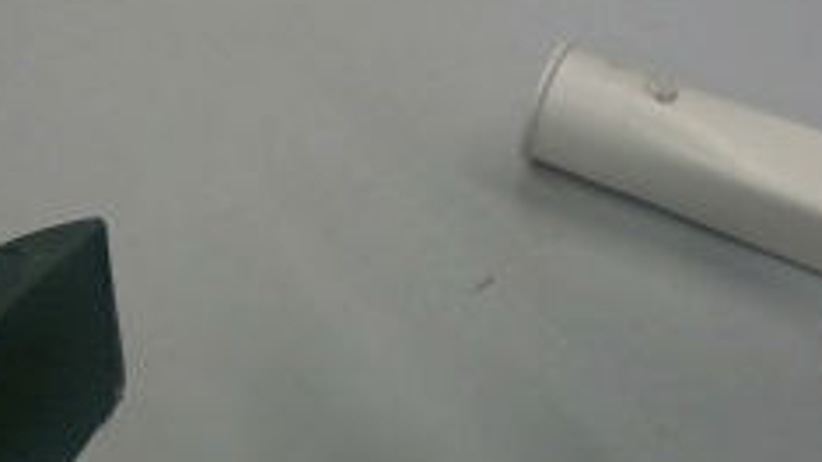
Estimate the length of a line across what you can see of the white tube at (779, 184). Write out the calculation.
Actual size ≈ 2.4 cm
Opposite edges: (759, 246), (800, 124)
Apparent size = sqrt((800 - 759)^2 + (246 - 124)^2) = 129 px
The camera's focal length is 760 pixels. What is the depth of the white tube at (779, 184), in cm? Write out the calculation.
Depth = focal length * actual size / apparent size = 760 * 2.4 / 129 = 14.1 cm
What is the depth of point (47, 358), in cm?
7.5
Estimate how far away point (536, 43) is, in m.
0.19
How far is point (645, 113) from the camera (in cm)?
14.4
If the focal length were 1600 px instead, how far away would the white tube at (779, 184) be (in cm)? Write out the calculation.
Depth = focal length * actual size / apparent size = 1600 * 2.4 / 129 = 29.8 cm
